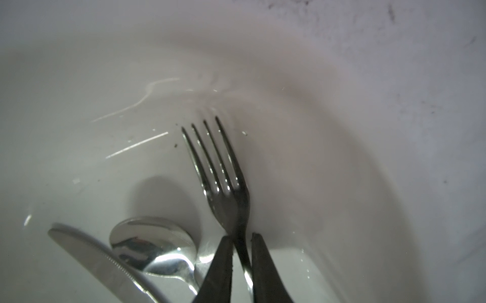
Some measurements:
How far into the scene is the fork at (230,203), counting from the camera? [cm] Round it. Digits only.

9

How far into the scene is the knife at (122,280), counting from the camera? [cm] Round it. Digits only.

10

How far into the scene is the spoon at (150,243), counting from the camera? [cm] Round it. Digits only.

8

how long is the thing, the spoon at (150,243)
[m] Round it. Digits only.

0.05

